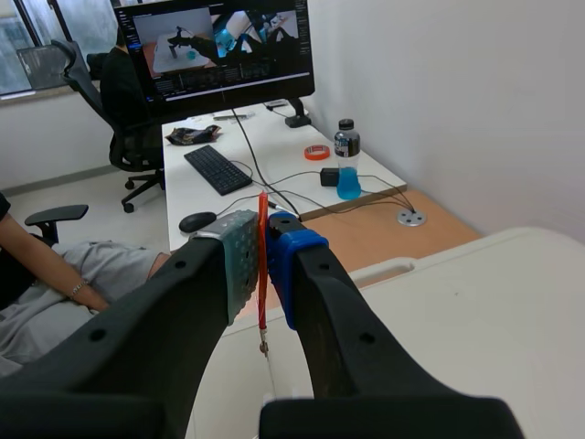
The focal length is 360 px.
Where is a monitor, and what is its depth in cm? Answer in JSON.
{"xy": [206, 57], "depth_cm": 118.2}
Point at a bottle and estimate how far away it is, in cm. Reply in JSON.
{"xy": [348, 148], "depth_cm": 93.0}
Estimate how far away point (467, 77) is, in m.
0.749
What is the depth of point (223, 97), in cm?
126.1
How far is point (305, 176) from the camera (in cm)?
114.5
